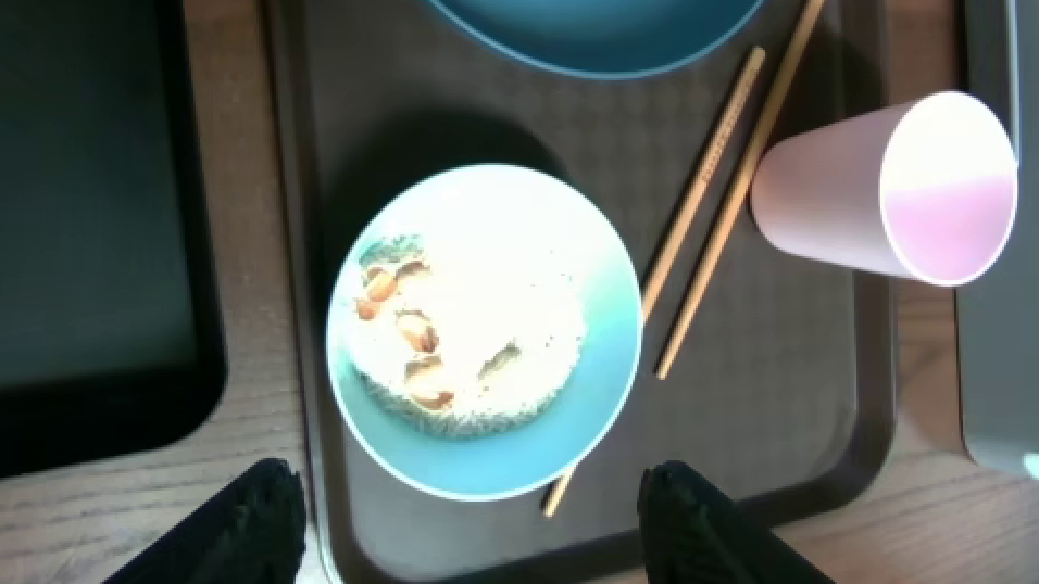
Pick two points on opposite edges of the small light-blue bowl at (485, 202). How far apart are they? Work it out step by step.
Physical size: about 12.1 cm
Edges: (483, 166), (483, 500)
Apparent size = 500 - 166 = 334 px
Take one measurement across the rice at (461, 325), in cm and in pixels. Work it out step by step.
Physical size: about 7.4 cm
Edges: (449, 435), (470, 249)
Apparent size = sqrt((470 - 449)^2 + (435 - 249)^2) = 187 px
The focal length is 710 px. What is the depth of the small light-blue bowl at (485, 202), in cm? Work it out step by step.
Depth = focal length * physical size / apparent size = 710 * 12.1 / 334 = 25.7 cm
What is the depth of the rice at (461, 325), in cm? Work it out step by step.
Depth = focal length * physical size / apparent size = 710 * 7.4 / 187 = 28.1 cm
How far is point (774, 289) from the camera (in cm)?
35.1
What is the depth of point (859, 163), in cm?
27.2
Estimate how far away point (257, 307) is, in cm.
27.0
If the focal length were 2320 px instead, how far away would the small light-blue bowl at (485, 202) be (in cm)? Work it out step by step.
Depth = focal length * physical size / apparent size = 2320 * 12.1 / 334 = 84.0 cm
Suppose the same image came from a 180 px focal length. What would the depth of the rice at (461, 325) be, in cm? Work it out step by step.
Depth = focal length * physical size / apparent size = 180 * 7.4 / 187 = 7.1 cm
